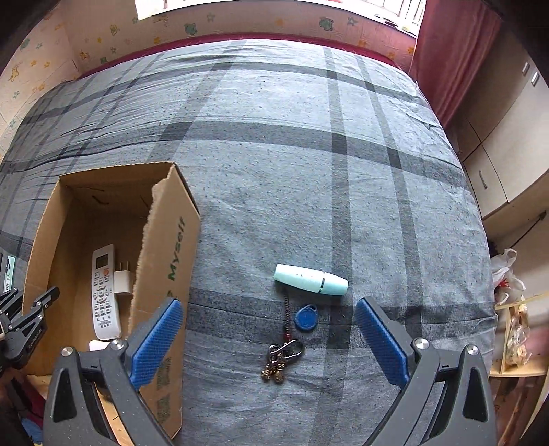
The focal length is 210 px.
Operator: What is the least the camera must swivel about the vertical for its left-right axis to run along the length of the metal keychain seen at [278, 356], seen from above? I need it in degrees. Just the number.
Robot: 75
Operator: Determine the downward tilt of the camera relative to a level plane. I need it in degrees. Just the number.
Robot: 65
